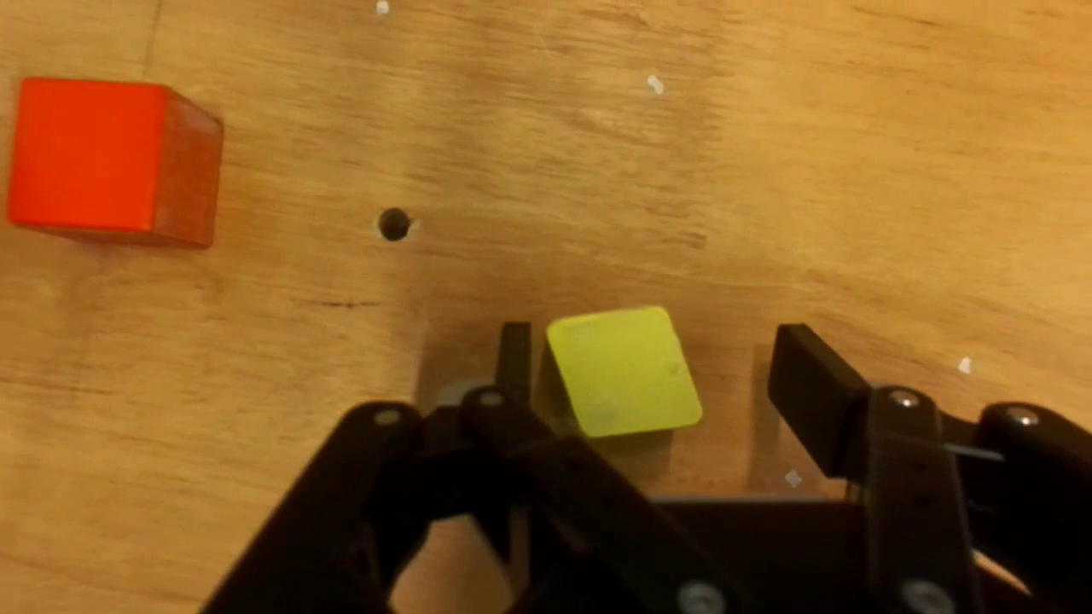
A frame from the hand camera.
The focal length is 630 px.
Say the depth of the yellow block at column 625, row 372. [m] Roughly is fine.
about 0.18 metres
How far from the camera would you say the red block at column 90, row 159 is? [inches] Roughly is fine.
about 7 inches
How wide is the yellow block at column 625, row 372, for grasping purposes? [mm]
about 36 millimetres
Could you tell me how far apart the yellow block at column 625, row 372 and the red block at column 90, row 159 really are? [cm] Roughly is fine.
about 16 centimetres
